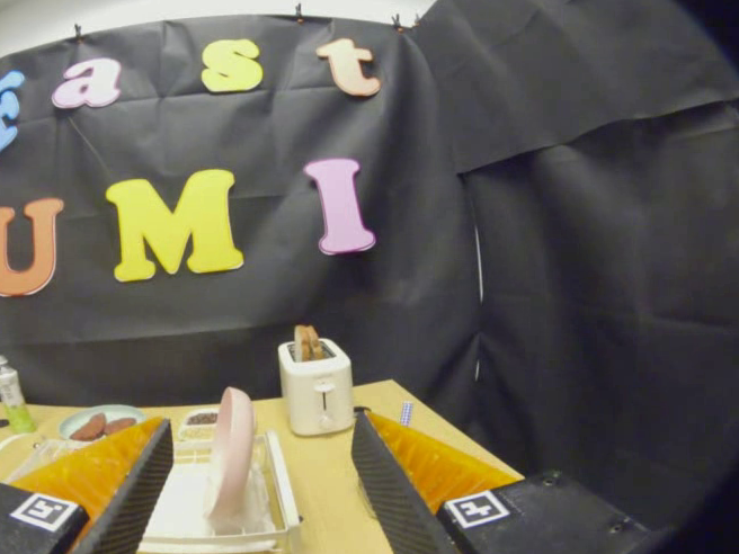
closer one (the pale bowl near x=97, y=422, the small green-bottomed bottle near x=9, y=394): The small green-bottomed bottle
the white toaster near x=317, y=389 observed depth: 61.1 cm
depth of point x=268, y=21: 89.6 cm
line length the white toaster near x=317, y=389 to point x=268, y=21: 126.5 cm
